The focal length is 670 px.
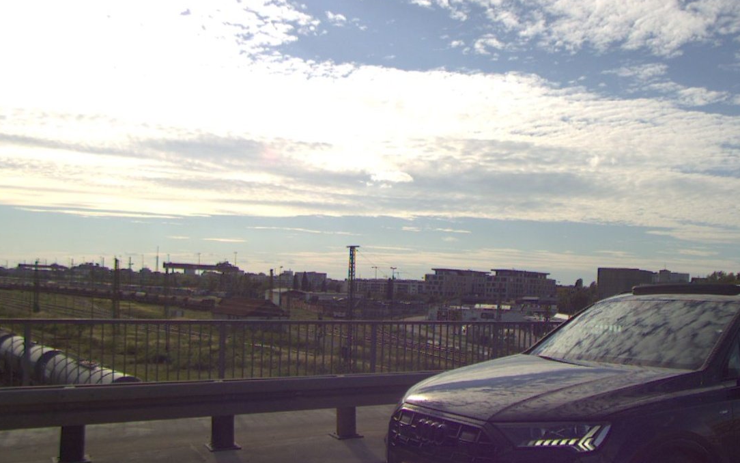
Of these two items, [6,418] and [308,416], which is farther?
[308,416]

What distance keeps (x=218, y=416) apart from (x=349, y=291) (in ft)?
229

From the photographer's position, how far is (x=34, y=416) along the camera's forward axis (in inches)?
210

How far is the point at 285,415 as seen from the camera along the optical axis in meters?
7.65

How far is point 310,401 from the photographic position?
652 centimetres

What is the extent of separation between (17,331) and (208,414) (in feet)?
10.5

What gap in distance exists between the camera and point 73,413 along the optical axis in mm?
5513

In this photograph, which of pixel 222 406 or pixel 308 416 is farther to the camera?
pixel 308 416

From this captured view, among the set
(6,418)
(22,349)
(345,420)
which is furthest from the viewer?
(22,349)

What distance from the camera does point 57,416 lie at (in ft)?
17.7

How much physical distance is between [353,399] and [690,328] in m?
3.35

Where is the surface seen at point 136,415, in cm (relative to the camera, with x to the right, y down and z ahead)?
(-200, 152, 573)

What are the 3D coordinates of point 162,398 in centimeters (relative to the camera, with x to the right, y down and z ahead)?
(-182, 141, 586)

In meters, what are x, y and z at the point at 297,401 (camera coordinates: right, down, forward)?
(-0.71, 1.59, 6.47)

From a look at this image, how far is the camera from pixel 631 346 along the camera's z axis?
225 inches

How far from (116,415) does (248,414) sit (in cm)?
216

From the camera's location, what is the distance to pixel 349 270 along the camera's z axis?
7609cm

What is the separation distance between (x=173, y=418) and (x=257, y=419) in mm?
908

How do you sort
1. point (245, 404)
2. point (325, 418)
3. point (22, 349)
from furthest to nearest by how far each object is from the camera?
point (22, 349) > point (325, 418) > point (245, 404)

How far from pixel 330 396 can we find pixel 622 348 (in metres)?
2.82

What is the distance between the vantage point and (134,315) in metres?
8.58

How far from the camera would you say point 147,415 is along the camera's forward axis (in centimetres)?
578

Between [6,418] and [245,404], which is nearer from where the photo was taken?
[6,418]
